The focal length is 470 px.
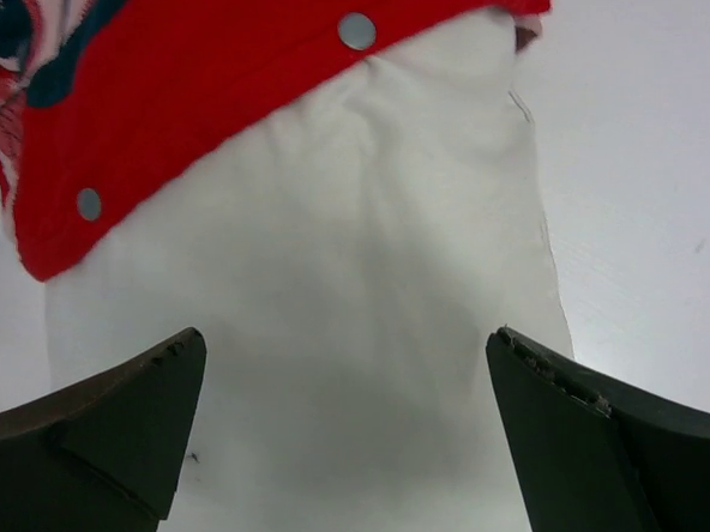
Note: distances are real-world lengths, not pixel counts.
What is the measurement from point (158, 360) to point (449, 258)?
11.8cm

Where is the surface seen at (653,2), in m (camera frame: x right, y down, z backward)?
(0.226, -0.200, -0.355)

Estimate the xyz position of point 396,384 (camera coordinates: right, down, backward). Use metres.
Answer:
(0.017, 0.048, -0.190)

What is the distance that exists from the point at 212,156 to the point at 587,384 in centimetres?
15.5

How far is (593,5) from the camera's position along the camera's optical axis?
358 millimetres

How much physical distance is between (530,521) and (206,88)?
17.9 centimetres

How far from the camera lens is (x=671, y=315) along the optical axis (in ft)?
1.10

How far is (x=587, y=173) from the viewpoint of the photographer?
0.35m

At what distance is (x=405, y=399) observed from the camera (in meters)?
0.19

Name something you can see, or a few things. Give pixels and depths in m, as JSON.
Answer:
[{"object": "pillow", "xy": [347, 310], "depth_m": 0.189}, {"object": "pillowcase hem", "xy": [227, 82], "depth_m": 0.180}]

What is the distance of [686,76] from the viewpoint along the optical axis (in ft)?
1.15

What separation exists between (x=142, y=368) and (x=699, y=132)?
40.6 cm

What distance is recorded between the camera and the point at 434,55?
7.68 inches

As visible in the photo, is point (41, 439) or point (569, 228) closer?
point (41, 439)

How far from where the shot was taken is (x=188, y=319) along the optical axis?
19.8 cm

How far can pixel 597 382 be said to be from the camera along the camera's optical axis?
9.6 centimetres

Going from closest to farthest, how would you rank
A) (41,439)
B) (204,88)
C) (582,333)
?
1. (41,439)
2. (204,88)
3. (582,333)

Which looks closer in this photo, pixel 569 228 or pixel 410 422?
pixel 410 422
